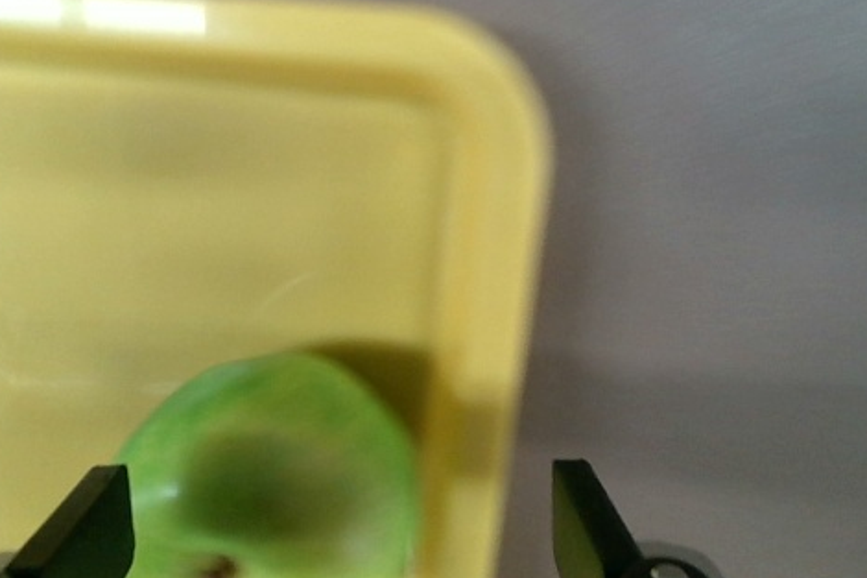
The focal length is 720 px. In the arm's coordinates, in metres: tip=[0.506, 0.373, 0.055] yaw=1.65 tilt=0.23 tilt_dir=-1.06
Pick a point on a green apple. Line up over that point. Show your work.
Green apple: pixel (279, 505)
Spot straight below the gripper: (343, 475)
Error right in the image ≈ -0.012 m
Error up in the image ≈ -0.003 m
Image right, in the arm's axes = (cos(yaw), sin(yaw)) = (cos(1.65), sin(1.65)) = (-0.079, 0.997)
Image up, in the arm's axes = (-sin(yaw), cos(yaw)) = (-0.997, -0.079)
Move = error right × image right + error up × image up = -0.012 × (-0.079, 0.997) + (-0.003) × (-0.997, -0.079) = (0.004, -0.012) m
New position = tip + move = (0.506, 0.373) + (0.004, -0.012) = (0.510, 0.361) m
Distance to move = √(0.004² + (-0.012)²) = 0.013 m
Lined up before the move (within 0.02 m)? 0.013 < 0.02, so yes
